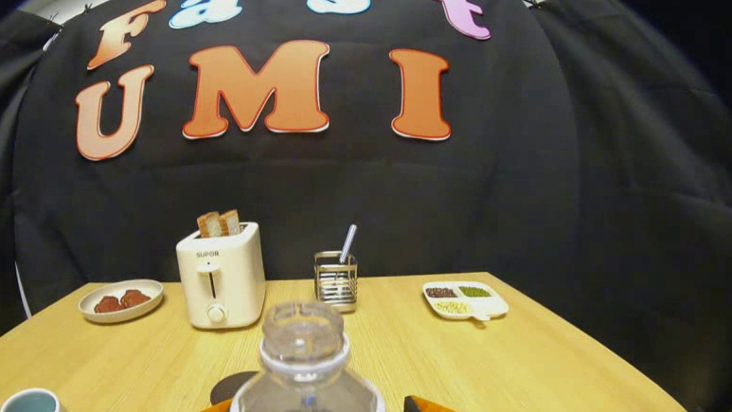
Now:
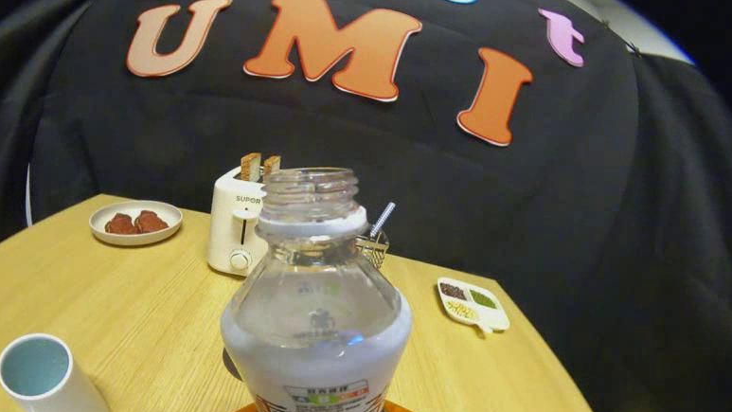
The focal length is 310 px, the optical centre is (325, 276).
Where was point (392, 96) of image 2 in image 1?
[324, 124]
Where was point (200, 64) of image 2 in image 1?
[143, 138]
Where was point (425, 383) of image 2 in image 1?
[426, 385]
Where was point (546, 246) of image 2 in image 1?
[525, 224]
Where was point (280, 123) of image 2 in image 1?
[231, 179]
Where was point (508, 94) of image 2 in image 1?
[431, 87]
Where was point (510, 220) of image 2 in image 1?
[478, 209]
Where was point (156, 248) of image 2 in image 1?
[143, 320]
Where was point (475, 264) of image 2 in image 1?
[458, 262]
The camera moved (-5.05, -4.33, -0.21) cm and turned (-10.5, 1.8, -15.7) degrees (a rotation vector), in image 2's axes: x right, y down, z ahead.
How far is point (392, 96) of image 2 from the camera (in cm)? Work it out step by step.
In image 1: (324, 124)
Lens distortion: too large to triangulate
Depth ≈ 53.3 cm
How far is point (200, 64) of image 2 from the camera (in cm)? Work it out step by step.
In image 1: (143, 138)
Lens distortion: too large to triangulate
Depth ≈ 51.5 cm
